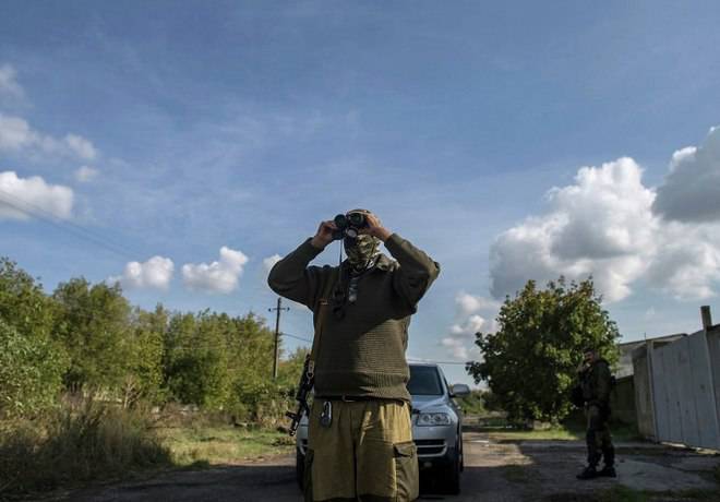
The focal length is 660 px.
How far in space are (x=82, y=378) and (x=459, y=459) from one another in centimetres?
3076

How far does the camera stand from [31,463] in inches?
315

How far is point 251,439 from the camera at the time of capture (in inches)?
784

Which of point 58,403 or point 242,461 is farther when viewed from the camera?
point 242,461

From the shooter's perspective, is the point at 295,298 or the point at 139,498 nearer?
the point at 295,298

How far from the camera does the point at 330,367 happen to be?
3262 millimetres

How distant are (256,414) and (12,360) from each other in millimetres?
18406

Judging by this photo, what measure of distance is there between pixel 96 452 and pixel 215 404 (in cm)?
2800

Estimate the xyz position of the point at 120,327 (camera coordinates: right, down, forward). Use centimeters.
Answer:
(-1396, 448, 3831)

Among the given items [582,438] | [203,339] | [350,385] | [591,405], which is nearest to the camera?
[350,385]

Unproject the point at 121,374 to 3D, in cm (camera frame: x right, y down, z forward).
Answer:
(-1271, 660, 3503)

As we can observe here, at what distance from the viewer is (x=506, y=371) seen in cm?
2764

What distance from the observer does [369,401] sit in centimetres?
316

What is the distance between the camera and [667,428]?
15078mm

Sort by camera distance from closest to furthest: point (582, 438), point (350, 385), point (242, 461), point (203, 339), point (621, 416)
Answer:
point (350, 385) < point (242, 461) < point (582, 438) < point (621, 416) < point (203, 339)

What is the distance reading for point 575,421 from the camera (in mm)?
31625

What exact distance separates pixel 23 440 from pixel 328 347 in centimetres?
662

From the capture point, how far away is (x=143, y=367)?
37438 millimetres

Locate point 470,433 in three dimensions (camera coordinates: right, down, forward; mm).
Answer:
(4187, 6910, 24844)

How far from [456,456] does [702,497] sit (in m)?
2.62

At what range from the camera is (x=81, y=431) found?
939cm

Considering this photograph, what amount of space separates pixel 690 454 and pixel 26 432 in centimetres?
1117

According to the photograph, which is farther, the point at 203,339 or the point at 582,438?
the point at 203,339
